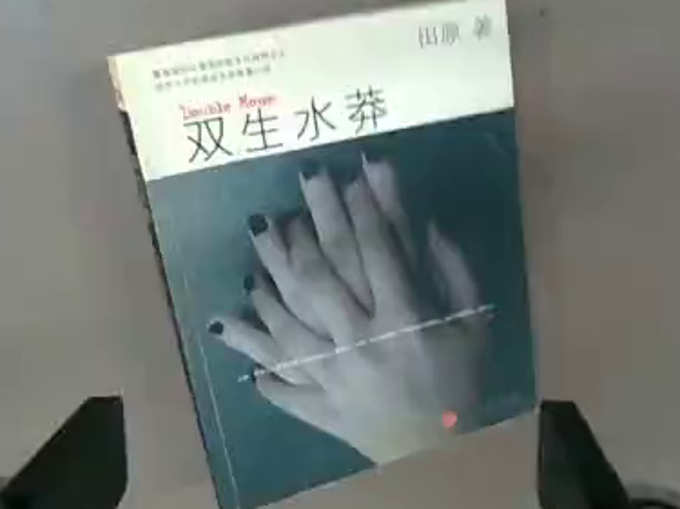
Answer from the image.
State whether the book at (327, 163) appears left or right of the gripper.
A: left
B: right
A: left
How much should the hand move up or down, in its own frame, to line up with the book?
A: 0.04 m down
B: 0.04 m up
B: 0.04 m up
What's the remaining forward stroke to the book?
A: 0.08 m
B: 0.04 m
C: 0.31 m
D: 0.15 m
D: 0.15 m
